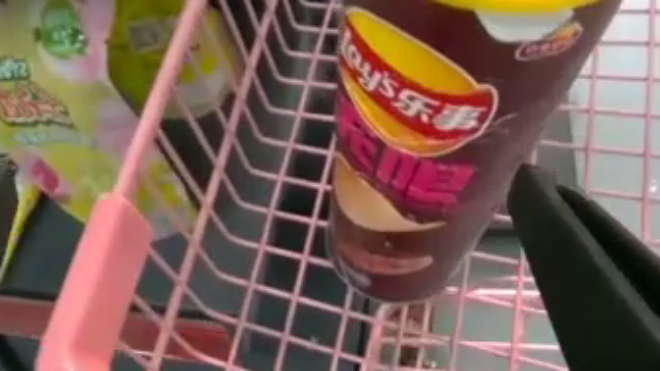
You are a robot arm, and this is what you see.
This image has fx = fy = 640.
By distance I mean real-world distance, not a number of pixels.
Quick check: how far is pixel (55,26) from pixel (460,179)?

24.2 centimeters.

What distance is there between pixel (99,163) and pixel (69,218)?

11.9 centimeters.

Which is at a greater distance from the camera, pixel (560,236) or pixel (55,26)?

Pixel (55,26).

